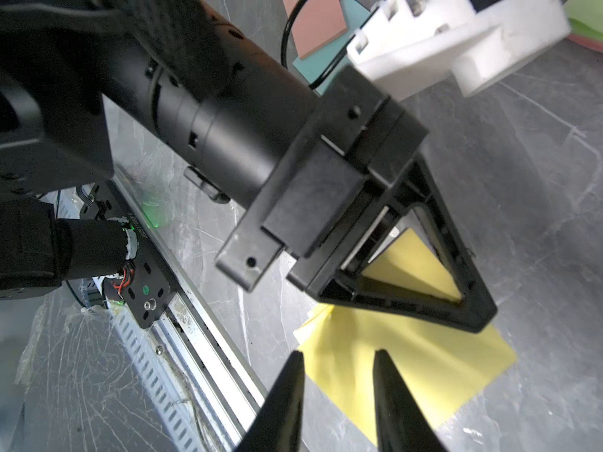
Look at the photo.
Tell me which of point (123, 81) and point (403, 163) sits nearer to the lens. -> point (403, 163)
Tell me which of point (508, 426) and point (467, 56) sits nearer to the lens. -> point (467, 56)
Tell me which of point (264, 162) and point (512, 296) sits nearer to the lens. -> point (264, 162)
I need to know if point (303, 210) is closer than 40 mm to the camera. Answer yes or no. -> no
